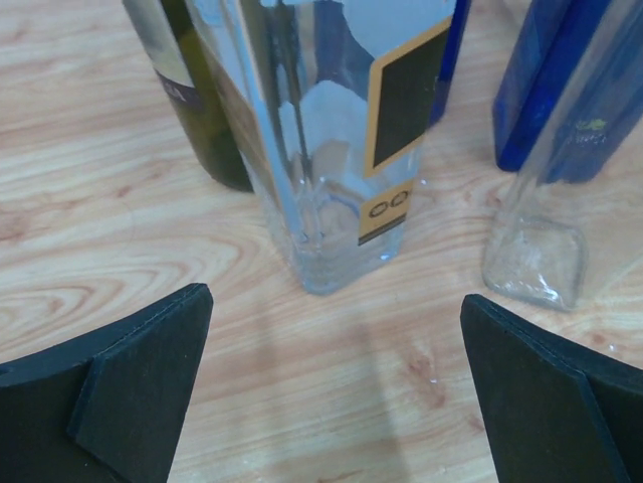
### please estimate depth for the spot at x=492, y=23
It's roughly 13.1 inches from the lens.

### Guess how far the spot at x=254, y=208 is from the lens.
The depth is 10.4 inches.

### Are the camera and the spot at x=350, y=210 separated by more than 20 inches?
No

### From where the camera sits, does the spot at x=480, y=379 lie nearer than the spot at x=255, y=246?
Yes

